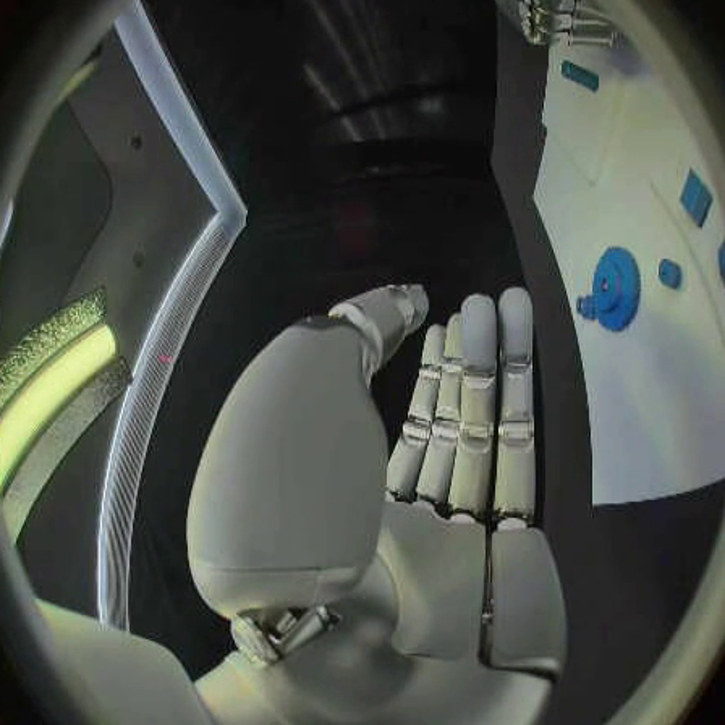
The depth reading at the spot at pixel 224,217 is one hundred twenty-nine centimetres.
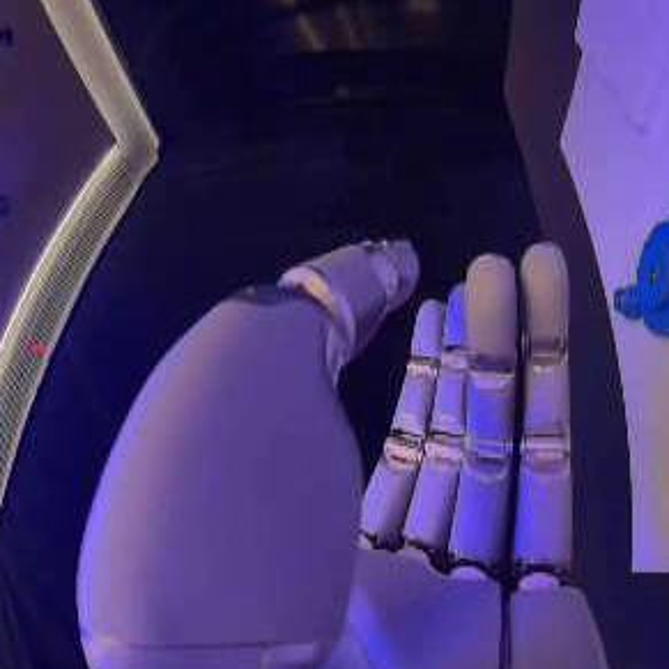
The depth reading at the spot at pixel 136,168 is one hundred thirty-one centimetres.
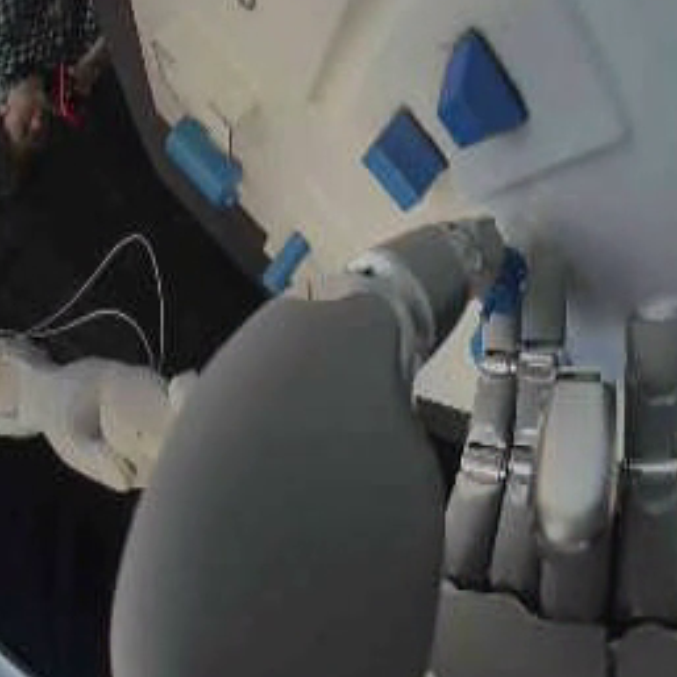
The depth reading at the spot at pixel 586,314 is eleven centimetres.
